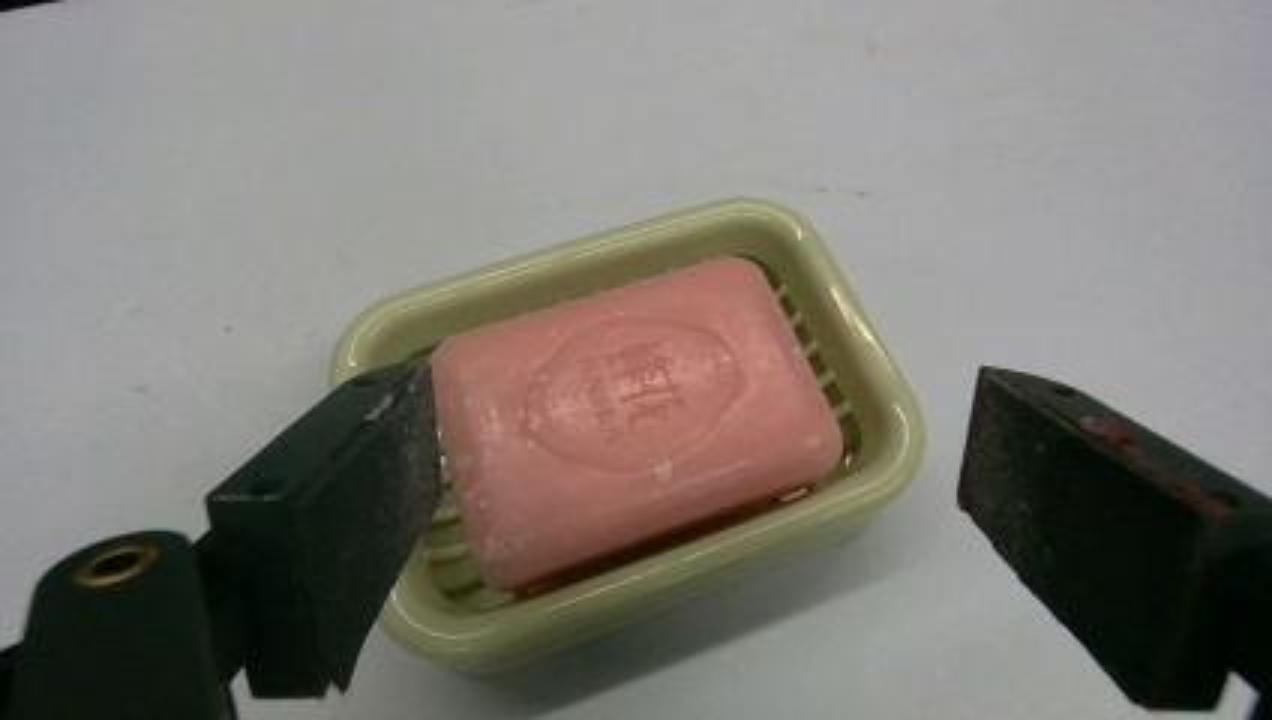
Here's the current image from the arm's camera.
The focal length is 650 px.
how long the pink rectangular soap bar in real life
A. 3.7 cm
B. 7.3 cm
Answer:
B
